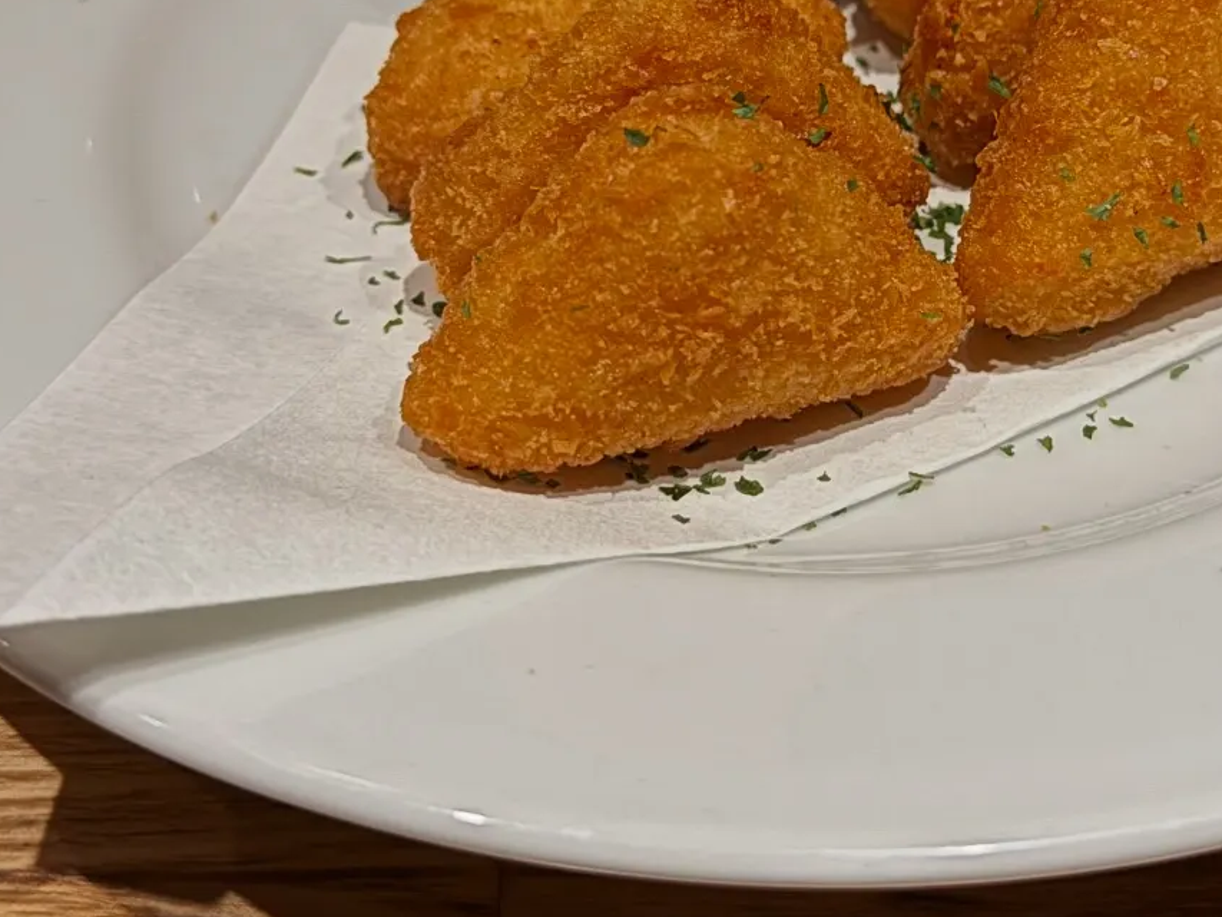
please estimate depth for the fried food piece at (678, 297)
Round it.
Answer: approx. 0.34 m
